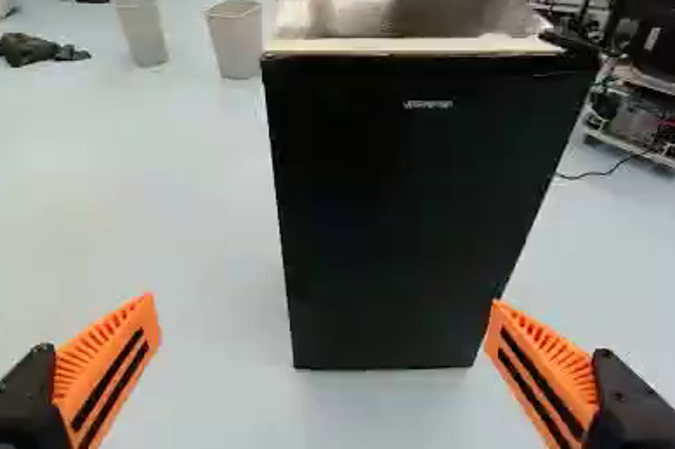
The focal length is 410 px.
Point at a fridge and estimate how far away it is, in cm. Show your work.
Location: (425, 200)
Endpoints: (274, 188), (559, 159)
Span in pixels = √((559 − 274)² + (188 − 159)²) = 286 px
True span ≈ 46.3 cm
Depth = focal length × true span / span in pixels = 410 × 46.3 / 286 = 66.4 cm
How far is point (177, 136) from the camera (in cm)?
196.4
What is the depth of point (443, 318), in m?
0.93
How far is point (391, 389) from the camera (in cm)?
102.5
